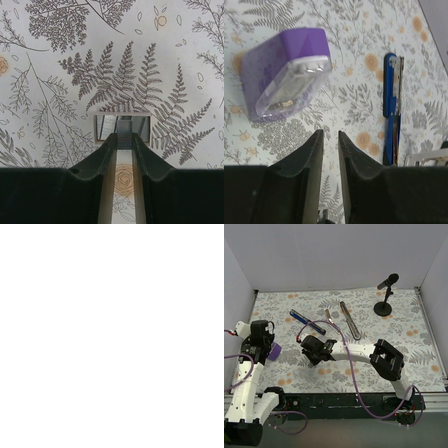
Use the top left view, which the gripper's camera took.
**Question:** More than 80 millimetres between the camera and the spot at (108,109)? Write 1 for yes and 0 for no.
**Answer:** 1

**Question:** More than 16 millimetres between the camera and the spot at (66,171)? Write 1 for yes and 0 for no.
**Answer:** 1

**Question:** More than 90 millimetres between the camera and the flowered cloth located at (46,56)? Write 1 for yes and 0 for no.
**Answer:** 1

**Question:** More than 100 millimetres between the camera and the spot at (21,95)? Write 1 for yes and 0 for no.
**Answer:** 1

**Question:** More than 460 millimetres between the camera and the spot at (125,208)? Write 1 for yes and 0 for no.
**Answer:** 0

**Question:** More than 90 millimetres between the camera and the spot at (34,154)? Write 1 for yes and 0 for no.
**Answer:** 1

